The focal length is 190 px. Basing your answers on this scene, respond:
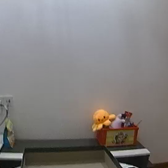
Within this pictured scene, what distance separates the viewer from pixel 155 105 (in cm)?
176.4

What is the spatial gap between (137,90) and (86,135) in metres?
0.614

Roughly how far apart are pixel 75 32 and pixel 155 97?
3.092 feet

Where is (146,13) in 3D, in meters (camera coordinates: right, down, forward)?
(0.629, -0.687, 1.696)

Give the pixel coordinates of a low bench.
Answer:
(54,143)

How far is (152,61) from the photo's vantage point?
1.726 meters

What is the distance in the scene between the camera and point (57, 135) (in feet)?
5.251

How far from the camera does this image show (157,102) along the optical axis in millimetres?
1764

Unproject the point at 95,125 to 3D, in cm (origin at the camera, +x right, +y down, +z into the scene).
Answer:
(9.6, 32.8, 153.0)

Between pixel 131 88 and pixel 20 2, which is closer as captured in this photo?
pixel 20 2

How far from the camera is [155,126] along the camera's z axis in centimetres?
178.2

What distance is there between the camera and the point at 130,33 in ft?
5.479

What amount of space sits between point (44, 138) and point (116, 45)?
102.7 centimetres

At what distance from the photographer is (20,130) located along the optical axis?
153.6 cm

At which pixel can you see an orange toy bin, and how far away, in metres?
[120, 134], 1.483 metres

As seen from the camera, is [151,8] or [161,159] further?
[161,159]

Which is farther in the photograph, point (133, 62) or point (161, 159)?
point (161, 159)

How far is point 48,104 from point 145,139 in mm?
1003

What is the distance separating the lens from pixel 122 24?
165.2 cm
